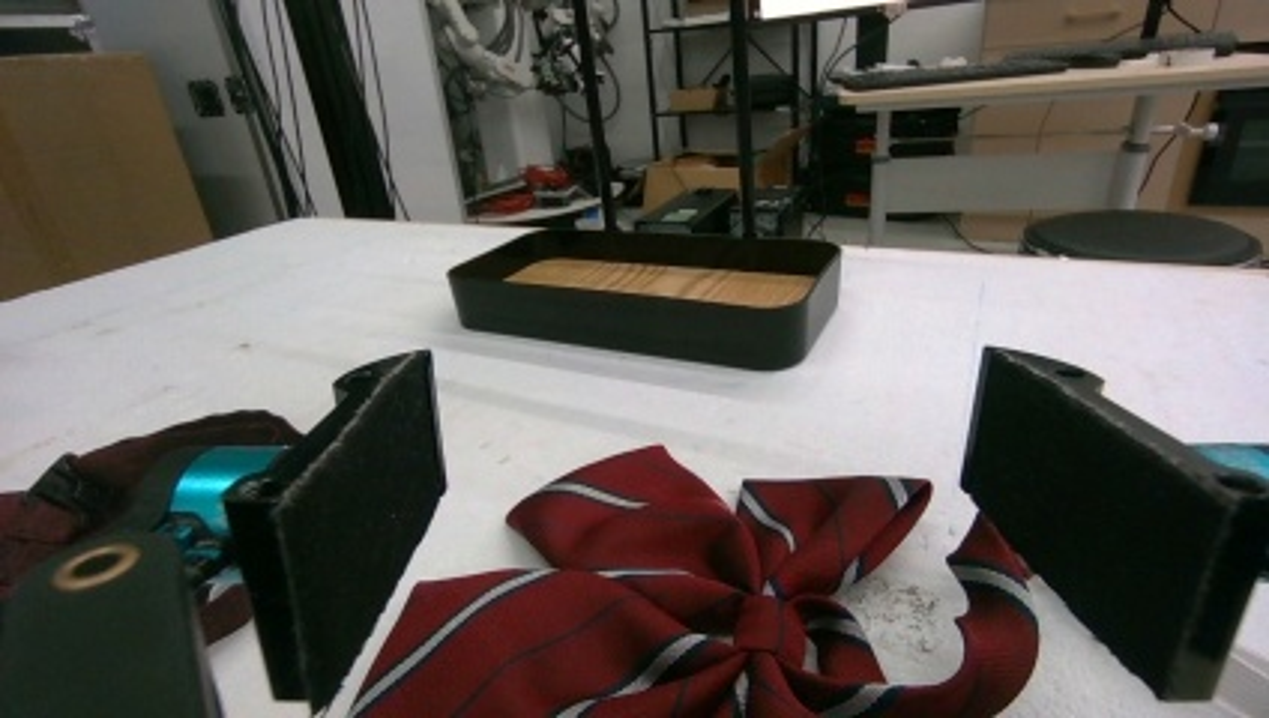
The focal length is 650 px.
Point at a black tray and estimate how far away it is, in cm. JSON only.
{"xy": [659, 309], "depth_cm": 29.4}
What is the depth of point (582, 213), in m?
2.98
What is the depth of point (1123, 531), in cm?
6.9
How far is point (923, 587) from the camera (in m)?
0.17
